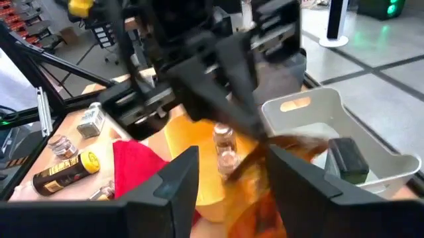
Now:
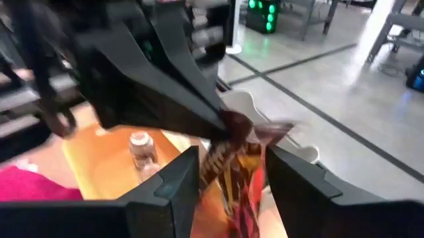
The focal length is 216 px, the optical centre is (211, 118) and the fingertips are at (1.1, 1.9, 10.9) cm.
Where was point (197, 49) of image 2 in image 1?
[267, 48]
